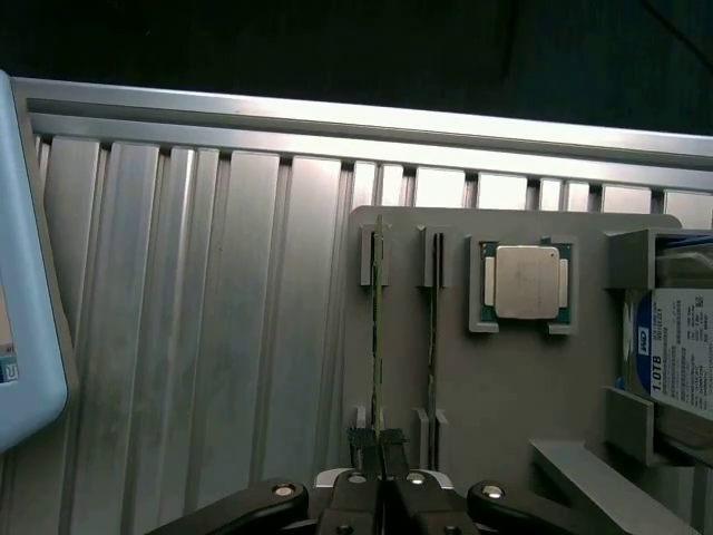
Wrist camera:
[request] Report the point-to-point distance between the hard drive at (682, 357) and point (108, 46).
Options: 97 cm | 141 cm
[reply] 141 cm
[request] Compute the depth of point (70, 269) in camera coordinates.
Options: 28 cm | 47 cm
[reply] 28 cm
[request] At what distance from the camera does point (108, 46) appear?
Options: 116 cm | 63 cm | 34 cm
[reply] 116 cm
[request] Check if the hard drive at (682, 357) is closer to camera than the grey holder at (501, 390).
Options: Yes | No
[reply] Yes
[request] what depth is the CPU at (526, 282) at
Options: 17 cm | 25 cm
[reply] 25 cm
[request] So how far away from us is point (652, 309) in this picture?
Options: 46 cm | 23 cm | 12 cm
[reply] 23 cm
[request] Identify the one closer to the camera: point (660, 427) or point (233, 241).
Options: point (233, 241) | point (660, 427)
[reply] point (660, 427)
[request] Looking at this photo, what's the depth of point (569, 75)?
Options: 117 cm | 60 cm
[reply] 117 cm
